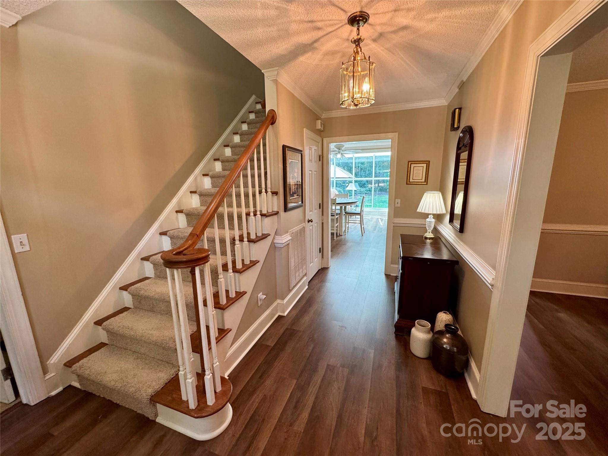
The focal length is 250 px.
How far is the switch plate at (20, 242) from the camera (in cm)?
161.8
